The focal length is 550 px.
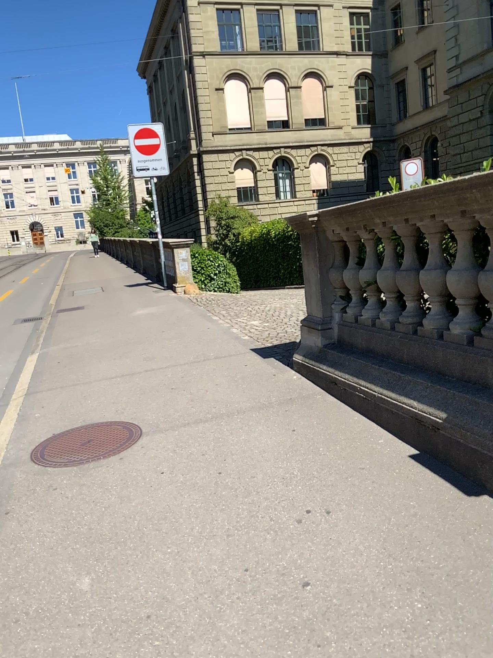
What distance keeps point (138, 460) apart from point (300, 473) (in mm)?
1048

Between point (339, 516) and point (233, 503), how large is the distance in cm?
54

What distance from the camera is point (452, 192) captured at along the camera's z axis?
2746mm

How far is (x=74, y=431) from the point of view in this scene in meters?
3.87

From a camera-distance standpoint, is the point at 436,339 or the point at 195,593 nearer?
the point at 195,593

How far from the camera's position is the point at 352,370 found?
3.87 metres

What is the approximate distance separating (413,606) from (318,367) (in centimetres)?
248

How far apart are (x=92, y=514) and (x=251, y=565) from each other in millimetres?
983

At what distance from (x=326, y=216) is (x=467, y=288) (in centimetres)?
155

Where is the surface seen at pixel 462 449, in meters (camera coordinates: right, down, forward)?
(1.06, 0.60, 2.69)

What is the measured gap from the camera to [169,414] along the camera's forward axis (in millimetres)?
4102

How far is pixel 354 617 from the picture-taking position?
1.88 m

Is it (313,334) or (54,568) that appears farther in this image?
(313,334)

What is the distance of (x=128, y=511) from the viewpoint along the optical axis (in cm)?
277

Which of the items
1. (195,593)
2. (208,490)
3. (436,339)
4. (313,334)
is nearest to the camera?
(195,593)

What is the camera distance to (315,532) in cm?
241

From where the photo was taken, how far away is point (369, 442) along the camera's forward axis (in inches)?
127

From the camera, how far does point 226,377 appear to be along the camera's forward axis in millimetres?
4758

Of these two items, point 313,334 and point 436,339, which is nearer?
point 436,339

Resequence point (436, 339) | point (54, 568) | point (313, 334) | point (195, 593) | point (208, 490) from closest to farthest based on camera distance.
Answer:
point (195, 593) < point (54, 568) < point (208, 490) < point (436, 339) < point (313, 334)

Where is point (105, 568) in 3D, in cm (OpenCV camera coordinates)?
(-60, 102, 231)

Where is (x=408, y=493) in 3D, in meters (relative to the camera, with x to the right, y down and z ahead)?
(0.77, 0.80, 2.62)

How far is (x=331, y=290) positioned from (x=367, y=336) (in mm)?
666
